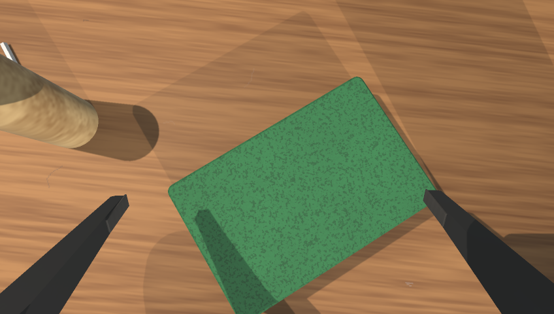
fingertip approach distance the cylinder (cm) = 3.7
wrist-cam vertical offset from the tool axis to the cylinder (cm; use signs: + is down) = -2.2
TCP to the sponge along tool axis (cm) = 3.2
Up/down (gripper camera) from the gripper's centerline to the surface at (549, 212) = down
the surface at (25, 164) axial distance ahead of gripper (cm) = 6.3
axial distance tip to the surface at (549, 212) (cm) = 4.9
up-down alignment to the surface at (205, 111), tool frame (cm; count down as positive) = -0.7
